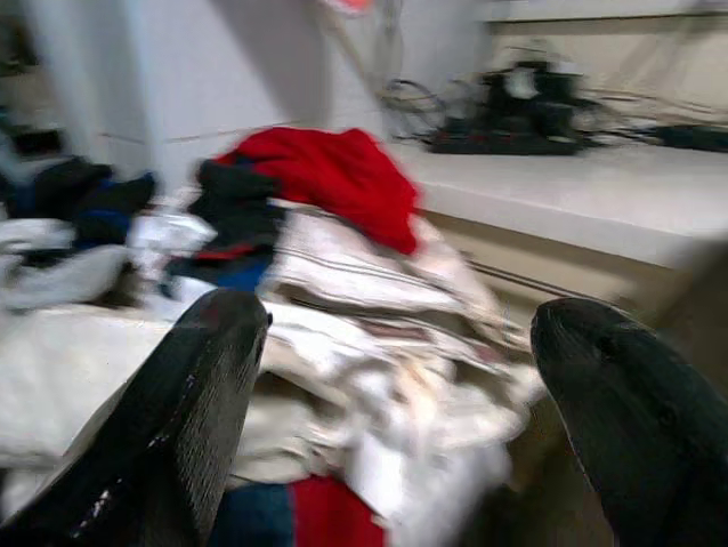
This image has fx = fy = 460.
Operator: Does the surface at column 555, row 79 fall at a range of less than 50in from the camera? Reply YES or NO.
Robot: YES
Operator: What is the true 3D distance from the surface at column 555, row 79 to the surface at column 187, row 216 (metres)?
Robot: They're about 0.732m apart.
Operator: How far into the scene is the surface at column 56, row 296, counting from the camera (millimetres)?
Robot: 235mm.
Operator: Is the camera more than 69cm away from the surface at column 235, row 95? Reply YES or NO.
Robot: NO
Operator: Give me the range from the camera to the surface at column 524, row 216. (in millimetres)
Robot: Around 485mm.
